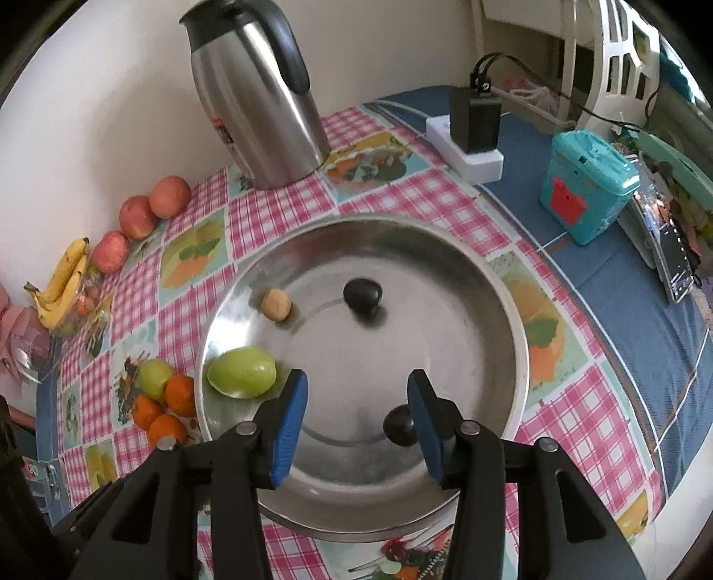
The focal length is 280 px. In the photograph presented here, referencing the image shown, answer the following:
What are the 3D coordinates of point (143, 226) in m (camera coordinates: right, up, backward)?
(-0.361, 0.138, -0.348)

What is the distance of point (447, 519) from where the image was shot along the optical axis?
13.0cm

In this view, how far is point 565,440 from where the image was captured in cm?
13.2

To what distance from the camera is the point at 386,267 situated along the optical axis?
222mm

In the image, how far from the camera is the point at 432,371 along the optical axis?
182 mm

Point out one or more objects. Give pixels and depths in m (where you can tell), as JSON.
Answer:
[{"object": "green fruit", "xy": [243, 373], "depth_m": 0.176}, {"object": "steel kettle", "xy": [259, 98], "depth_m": 0.215}, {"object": "small tan fruit", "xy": [275, 304], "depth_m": 0.213}, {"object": "teal box", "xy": [588, 188]}, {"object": "steel tray", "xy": [490, 286], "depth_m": 0.164}]

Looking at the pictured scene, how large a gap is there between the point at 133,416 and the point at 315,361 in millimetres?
196

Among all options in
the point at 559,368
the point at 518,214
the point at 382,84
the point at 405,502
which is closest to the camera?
the point at 405,502

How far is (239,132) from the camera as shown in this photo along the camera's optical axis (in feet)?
0.795

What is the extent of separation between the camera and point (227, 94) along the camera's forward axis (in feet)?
0.665

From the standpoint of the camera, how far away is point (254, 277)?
0.729 feet

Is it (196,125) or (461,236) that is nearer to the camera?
(461,236)

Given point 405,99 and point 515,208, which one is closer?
point 515,208

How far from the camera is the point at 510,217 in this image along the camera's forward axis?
222 millimetres

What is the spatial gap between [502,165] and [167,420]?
16.01 inches

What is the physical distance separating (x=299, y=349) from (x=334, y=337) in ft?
0.098

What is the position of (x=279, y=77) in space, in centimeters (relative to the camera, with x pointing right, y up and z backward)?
(-8.1, 24.5, -20.7)

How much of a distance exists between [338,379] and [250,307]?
9.9 centimetres
